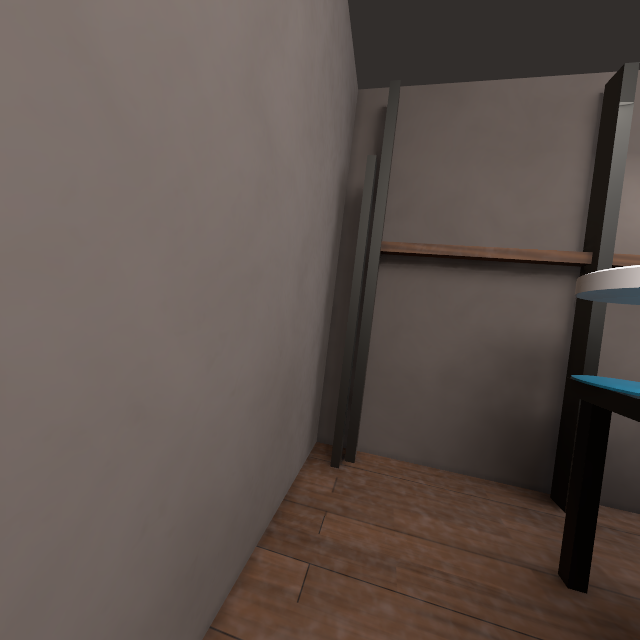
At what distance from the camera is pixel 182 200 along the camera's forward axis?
1.566 ft

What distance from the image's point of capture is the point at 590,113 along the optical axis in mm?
1577

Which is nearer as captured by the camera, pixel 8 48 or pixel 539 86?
pixel 8 48

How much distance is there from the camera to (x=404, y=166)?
5.916 feet

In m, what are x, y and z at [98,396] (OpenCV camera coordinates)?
(-0.296, 0.102, 0.374)

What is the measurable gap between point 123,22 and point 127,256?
286 millimetres

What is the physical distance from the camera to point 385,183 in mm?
1663

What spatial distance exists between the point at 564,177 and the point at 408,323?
1.199m

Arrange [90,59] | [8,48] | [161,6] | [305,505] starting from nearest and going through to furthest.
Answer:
[8,48], [90,59], [161,6], [305,505]

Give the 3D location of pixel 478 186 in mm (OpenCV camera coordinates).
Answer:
(966, -814, 1703)

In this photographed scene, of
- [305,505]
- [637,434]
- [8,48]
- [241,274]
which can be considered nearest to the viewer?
[8,48]

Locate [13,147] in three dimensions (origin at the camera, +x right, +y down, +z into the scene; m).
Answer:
(-0.290, -0.163, 0.264)

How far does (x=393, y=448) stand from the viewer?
1.802 metres

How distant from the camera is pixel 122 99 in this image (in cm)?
35.8

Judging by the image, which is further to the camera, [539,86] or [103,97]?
[539,86]

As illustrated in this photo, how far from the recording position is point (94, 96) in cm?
32.6

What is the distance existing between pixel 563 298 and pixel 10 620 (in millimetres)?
2207

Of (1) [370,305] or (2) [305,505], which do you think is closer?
(2) [305,505]

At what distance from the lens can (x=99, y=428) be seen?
1.249ft

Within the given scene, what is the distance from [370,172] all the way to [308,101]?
0.670 meters

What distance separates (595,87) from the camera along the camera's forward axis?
157.2cm

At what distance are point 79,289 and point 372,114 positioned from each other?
2.114 metres

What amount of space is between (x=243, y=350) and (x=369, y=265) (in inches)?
44.61
